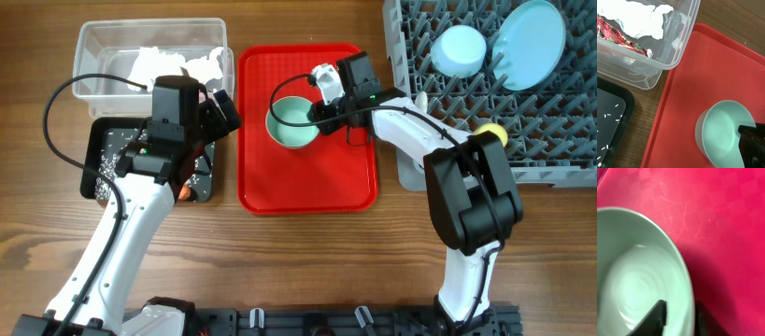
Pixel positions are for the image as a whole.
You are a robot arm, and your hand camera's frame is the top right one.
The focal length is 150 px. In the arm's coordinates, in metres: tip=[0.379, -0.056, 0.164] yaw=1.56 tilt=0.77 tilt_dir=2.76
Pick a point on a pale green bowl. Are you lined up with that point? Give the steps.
Pale green bowl: at (722, 130)
Where the gripper would land if lowered vertically: (632, 128)
Gap right in the picture ≈ 0.177 m
Gap up in the picture ≈ -0.005 m
Picture right, in the arm's axes = (cos(yaw), sin(yaw)) = (cos(1.56), sin(1.56)) = (0.011, 1.000)
Picture up, in the arm's axes = (-sin(yaw), cos(yaw)) = (-1.000, 0.011)
Move = gap right * picture right + gap up * picture up = 0.177 * (0.011, 1.000) + (-0.005) * (-1.000, 0.011) = (0.007, 0.177) m
Target = tip + move = (0.379, -0.056) + (0.007, 0.177) = (0.386, 0.121) m
Length of the move = sqrt(0.007^2 + 0.177^2) = 0.177 m
Lined up (within 0.02 m)? 0.177 >= 0.02, so no
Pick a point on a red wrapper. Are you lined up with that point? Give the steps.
Red wrapper: at (606, 31)
Where the gripper would land if lowered vertically: (632, 128)
Gap right in the picture ≈ -0.058 m
Gap up in the picture ≈ 0.161 m
Picture right, in the arm's axes = (cos(yaw), sin(yaw)) = (cos(1.56), sin(1.56)) = (0.011, 1.000)
Picture up, in the arm's axes = (-sin(yaw), cos(yaw)) = (-1.000, 0.011)
Move = gap right * picture right + gap up * picture up = -0.058 * (0.011, 1.000) + 0.161 * (-1.000, 0.011) = (-0.162, -0.056) m
Target = tip + move = (0.379, -0.056) + (-0.162, -0.056) = (0.217, -0.112) m
Length of the move = sqrt((-0.162)^2 + (-0.056)^2) = 0.171 m
Lined up (within 0.02 m)? 0.171 >= 0.02, so no
